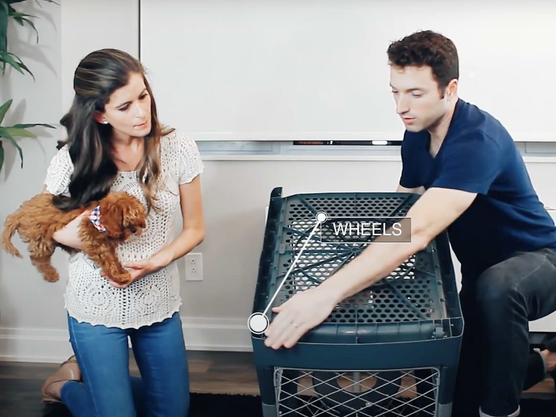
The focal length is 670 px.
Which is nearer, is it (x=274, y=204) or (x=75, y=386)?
(x=274, y=204)

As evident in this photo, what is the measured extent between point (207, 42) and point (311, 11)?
16.2 inches

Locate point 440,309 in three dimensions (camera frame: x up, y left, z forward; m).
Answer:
(-0.20, -0.32, 1.28)

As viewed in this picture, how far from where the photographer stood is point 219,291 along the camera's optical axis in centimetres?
267

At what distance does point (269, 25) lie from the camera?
254 cm

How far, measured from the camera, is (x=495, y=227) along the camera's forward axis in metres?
1.69

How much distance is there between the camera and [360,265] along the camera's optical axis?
1317mm

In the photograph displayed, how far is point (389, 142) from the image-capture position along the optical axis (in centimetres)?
256

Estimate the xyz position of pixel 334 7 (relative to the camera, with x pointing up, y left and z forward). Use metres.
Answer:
(0.75, -0.21, 2.51)

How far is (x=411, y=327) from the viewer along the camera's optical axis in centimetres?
124

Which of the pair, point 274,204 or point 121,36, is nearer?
point 274,204

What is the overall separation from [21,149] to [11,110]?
16 centimetres

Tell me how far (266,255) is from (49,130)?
1505mm

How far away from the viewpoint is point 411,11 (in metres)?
2.47

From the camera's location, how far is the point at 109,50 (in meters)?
1.79

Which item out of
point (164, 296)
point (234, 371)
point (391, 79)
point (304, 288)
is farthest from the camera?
point (234, 371)

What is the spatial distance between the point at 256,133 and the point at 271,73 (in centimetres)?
24

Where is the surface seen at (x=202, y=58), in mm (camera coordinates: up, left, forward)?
(571, 284, 2581)

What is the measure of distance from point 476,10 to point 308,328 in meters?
1.68

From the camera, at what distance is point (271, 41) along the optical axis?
2.55 metres

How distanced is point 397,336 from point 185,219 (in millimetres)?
900

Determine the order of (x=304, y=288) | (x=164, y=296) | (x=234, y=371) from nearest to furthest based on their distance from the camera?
1. (x=304, y=288)
2. (x=164, y=296)
3. (x=234, y=371)

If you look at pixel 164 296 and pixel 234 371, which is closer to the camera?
pixel 164 296
